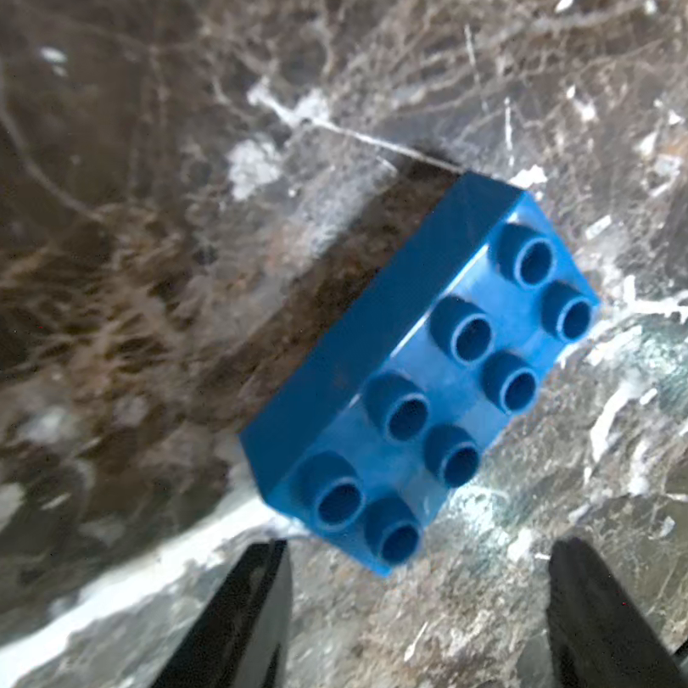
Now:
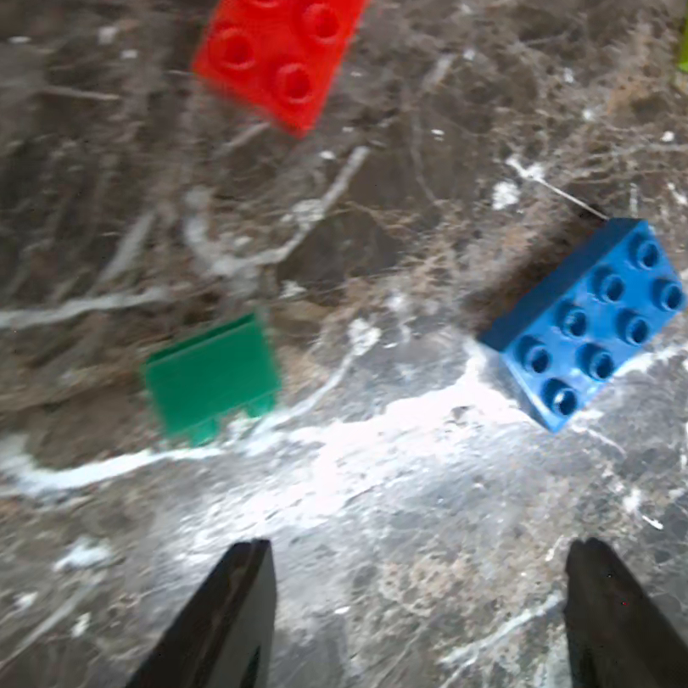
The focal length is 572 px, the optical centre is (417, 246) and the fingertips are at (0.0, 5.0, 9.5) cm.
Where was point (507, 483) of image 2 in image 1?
[333, 602]
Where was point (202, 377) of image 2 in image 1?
out of view
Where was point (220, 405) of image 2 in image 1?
out of view
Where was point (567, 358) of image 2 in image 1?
[397, 466]
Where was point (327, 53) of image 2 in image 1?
out of view
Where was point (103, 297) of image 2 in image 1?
out of view
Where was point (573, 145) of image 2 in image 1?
[388, 42]
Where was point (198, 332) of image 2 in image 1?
out of view
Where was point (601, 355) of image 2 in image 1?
[456, 447]
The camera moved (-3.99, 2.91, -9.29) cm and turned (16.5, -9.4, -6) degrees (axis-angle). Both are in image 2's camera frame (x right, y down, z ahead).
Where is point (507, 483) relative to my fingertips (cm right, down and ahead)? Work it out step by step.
Match in image 1: (333, 602)
Lens distortion: small
Without the rotation = (333, 602) rotated by (-16.5, 9.4, 6) degrees = (362, 869)
Shift in y = 869 - 483 = 386 px
Pixels from centre = 869 - 246 = 623 px
Depth = (focal length * move down - pixels from centre * move ahead) / shift = (572 * 2.91 - 623 * (-9.29)) / 386 = (1664.52 - (-5787.67)) / 386 = 7452.19 / 386 = 19.3 cm
Right of the camera ≈ 3.0 cm
Down from the camera ≈ 7.5 cm
Offset = (right, down, depth) - fingertips = (3.0, 7.5, 19.3) - (0.0, 5.0, 9.5) = (3.0, 2.5, 9.8) cm
Between the fingers? no
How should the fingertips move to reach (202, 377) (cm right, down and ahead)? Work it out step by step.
Match in image 1: out of view, so can't triangulate
Depth by eye ≈ 14.8 cm
Right of the camera ≈ -5.6 cm
Down from the camera ≈ 3.2 cm
Offset = (right, down, depth) - fingertips = (-5.6, 3.2, 14.8) - (0.0, 5.0, 9.5) = (-5.6, -1.8, 5.3) cm
Between the fingers? no
